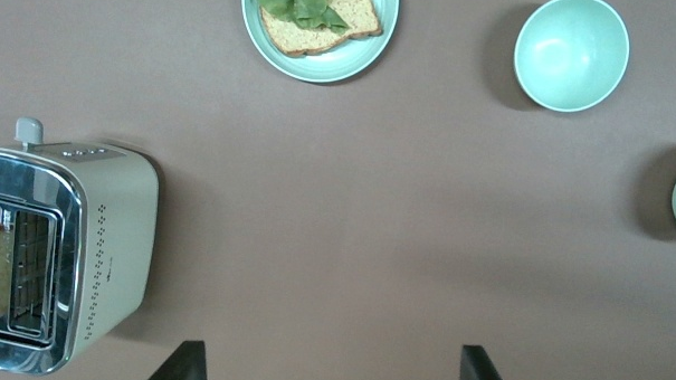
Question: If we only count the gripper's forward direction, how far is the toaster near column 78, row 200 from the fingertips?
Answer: 0.285 m.

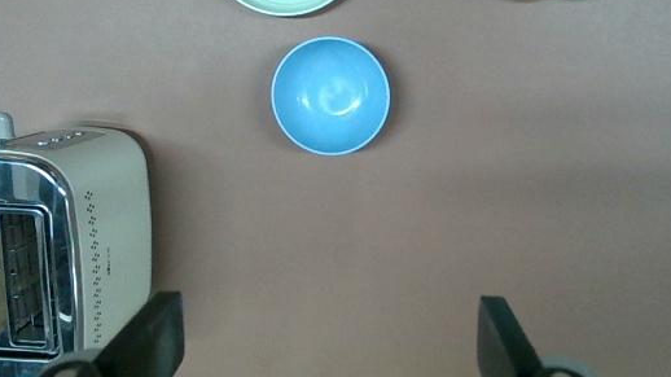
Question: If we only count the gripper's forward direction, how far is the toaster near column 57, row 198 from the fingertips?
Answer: 0.305 m.

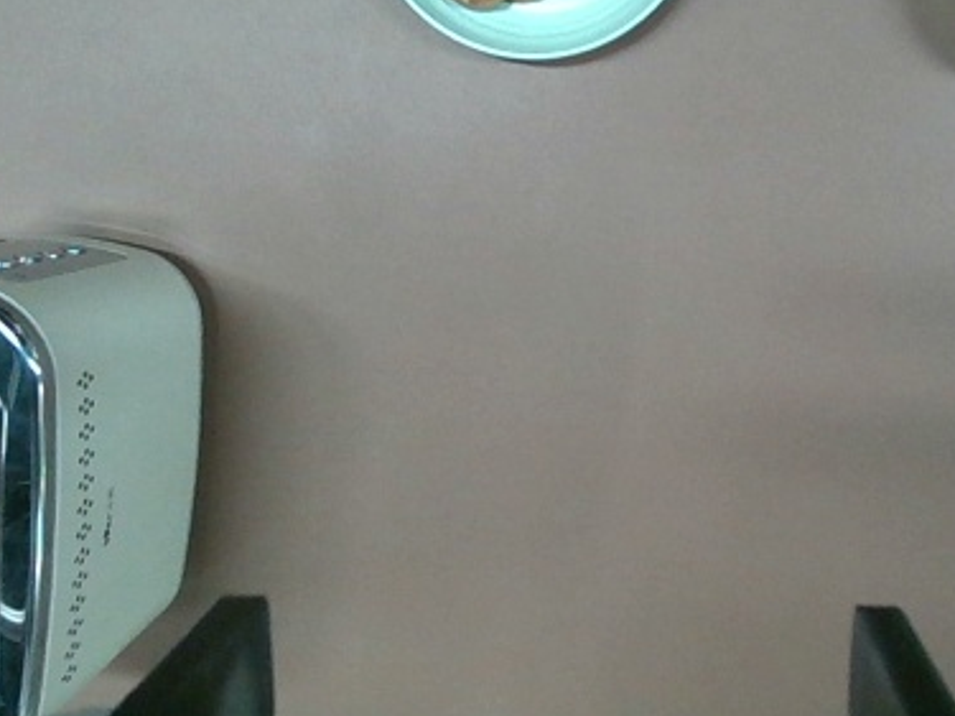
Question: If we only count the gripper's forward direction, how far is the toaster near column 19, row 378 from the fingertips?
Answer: 0.288 m.

